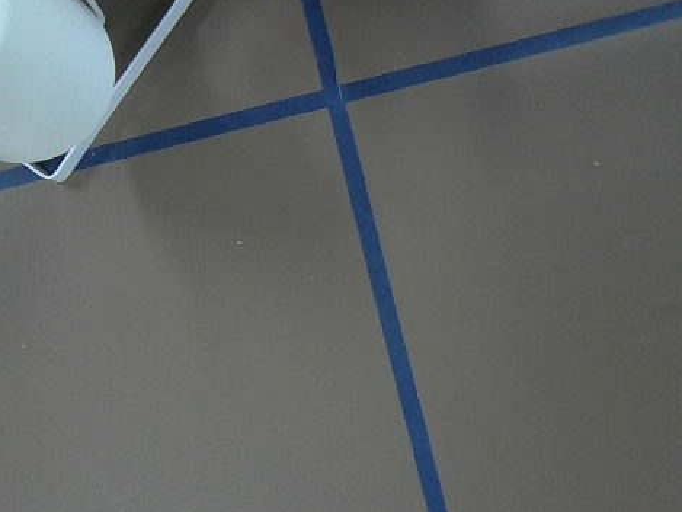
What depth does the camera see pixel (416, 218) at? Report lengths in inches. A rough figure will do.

About 14 inches

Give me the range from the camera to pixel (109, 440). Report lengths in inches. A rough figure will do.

About 14 inches

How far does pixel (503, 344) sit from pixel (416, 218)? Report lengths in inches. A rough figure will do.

About 3 inches

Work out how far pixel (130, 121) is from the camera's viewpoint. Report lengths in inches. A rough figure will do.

About 14 inches

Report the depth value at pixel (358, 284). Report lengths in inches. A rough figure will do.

About 14 inches

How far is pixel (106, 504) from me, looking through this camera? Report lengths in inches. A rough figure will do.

About 14 inches

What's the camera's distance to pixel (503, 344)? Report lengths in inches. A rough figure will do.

About 14 inches

